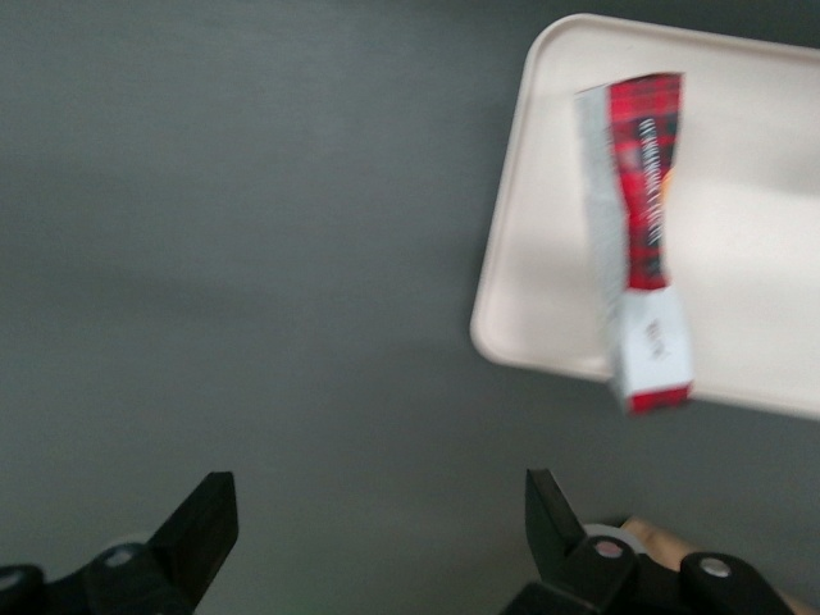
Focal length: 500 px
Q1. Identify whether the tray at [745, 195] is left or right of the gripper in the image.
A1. Compared with the jaws, the tray at [745, 195] is off to the right.

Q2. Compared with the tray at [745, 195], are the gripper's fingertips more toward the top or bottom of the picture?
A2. The gripper's fingertips are closer to the bottom edge than the tray at [745, 195].

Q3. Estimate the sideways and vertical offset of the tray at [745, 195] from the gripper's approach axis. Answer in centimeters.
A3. The sideways and vertical offset from the gripper's axis to the tray at [745, 195] is 26.2 cm to the right and 10.5 cm up.

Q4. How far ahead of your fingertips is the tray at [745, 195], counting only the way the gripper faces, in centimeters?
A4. Counting only the direction the gripper points, the tray at [745, 195] is ahead of the jaw tips by 22.6 cm.

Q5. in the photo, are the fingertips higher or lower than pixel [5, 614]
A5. In the photo, the fingertips appear higher than pixel [5, 614].

